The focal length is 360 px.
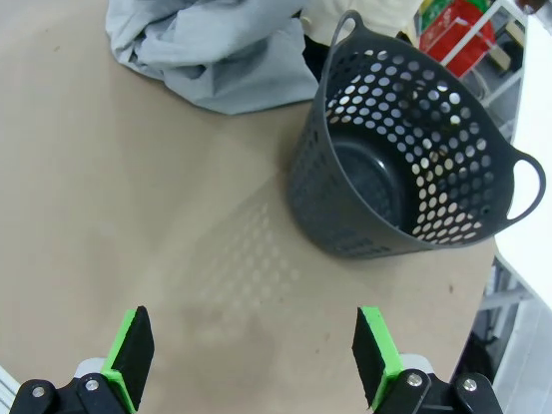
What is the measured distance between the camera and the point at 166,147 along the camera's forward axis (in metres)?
0.475

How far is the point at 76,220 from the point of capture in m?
0.412

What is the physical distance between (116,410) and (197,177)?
41.1 centimetres

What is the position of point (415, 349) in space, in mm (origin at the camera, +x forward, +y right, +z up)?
(477, 206, -207)

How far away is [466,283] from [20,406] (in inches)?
23.95

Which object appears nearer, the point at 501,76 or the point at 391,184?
the point at 391,184

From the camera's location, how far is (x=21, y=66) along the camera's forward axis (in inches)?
17.91

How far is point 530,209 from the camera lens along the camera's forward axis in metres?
0.297

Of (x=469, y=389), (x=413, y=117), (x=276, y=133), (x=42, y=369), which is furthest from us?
(x=276, y=133)

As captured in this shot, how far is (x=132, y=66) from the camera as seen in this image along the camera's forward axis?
0.494 m

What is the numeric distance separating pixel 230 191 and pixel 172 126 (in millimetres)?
126

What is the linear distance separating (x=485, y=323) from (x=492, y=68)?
185.0 cm

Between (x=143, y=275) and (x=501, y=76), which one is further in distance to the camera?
(x=501, y=76)

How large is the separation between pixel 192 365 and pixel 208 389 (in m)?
0.035

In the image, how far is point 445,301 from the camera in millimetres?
514

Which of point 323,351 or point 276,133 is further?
point 276,133

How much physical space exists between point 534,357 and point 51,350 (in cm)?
180.2

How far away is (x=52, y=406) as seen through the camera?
7.5 cm

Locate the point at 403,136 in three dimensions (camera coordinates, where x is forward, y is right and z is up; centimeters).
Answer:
(49.4, 18.4, 10.2)

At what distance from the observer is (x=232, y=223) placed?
465mm

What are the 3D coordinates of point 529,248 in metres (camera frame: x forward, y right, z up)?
(0.613, 0.521, -0.082)

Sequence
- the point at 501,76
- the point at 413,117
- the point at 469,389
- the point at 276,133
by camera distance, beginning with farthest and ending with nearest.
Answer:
the point at 501,76 > the point at 276,133 > the point at 413,117 > the point at 469,389

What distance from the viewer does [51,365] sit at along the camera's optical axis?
34.8 centimetres
